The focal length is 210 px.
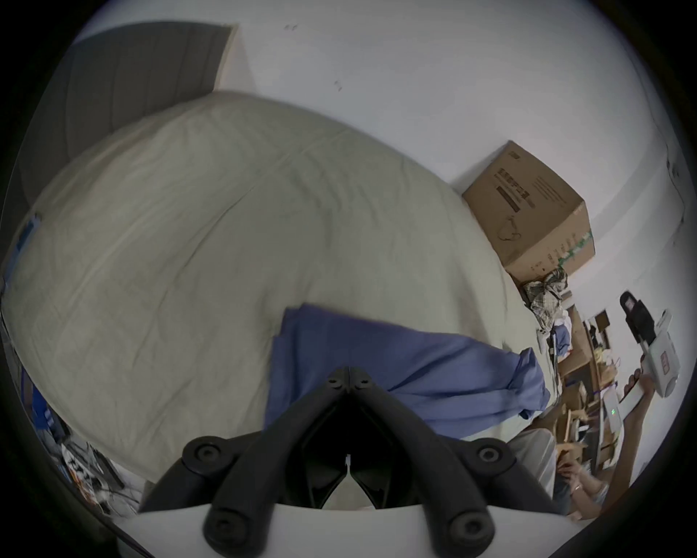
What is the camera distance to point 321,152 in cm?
47.8

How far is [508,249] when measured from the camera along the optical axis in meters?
0.74

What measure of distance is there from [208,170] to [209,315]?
26.3 cm

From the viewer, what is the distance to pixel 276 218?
0.912ft

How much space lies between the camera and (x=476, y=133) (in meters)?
0.78

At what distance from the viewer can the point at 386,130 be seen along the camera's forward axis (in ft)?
2.77

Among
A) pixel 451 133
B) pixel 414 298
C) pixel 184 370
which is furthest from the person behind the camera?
pixel 451 133

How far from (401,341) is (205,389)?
0.23 meters

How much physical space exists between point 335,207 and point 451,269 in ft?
0.98

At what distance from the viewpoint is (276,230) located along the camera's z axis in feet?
0.88

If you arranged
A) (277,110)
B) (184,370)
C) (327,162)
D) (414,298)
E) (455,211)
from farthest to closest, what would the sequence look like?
(455,211), (277,110), (327,162), (414,298), (184,370)

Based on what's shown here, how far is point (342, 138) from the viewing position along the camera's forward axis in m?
0.62

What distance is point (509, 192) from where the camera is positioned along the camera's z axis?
774 mm

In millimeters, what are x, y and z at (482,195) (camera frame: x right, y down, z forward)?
(754, -474, 946)

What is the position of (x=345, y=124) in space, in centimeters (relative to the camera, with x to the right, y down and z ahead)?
(-1.9, -74.7, 80.5)

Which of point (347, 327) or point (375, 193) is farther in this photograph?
point (375, 193)

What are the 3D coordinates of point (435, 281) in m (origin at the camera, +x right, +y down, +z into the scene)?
(0.171, 0.003, 0.383)

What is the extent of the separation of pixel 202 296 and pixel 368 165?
1.879ft

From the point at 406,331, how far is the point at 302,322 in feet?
0.46

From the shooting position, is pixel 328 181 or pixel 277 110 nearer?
pixel 328 181

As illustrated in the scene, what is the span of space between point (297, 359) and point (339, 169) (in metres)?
0.44

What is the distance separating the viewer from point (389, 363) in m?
0.23

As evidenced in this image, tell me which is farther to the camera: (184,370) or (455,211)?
(455,211)
